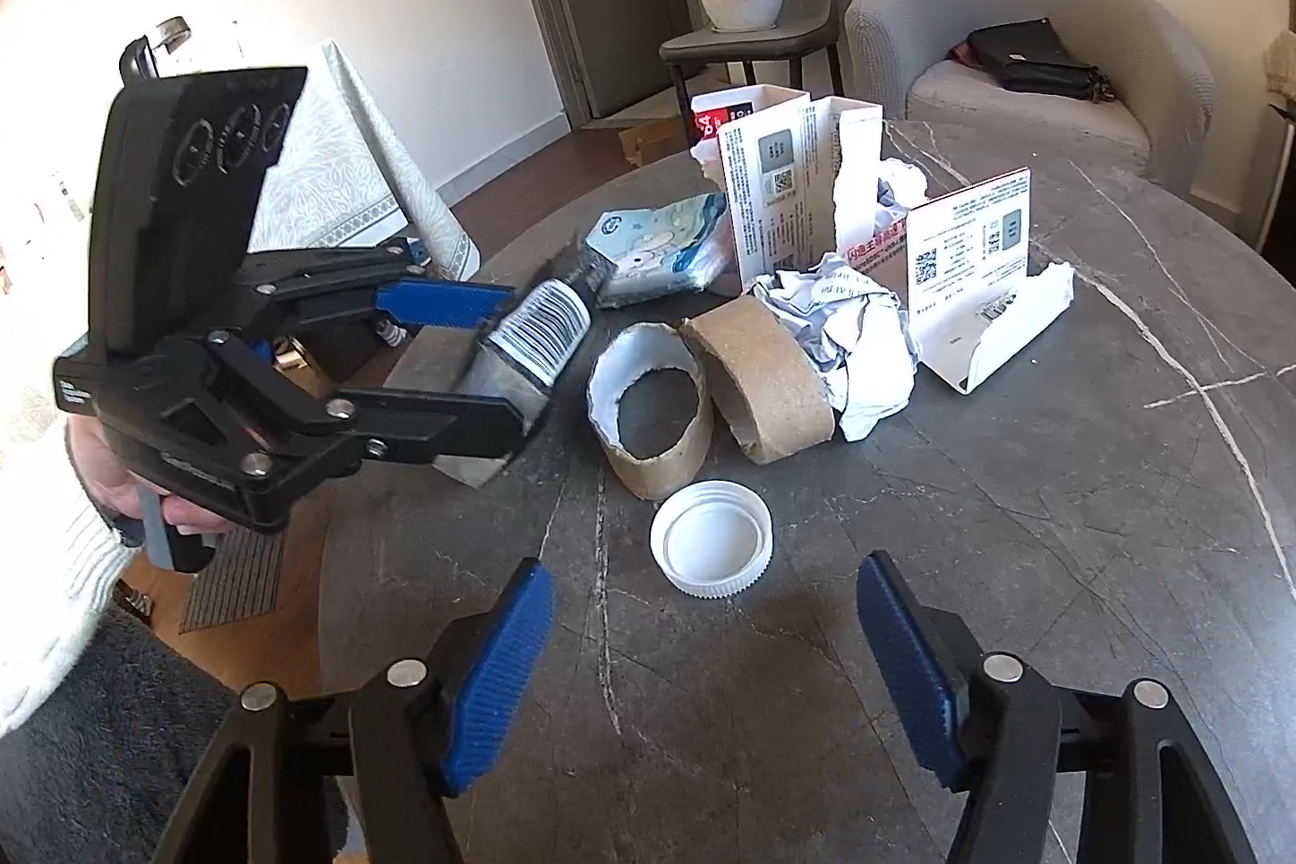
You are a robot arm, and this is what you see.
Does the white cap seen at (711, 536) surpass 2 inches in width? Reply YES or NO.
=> NO
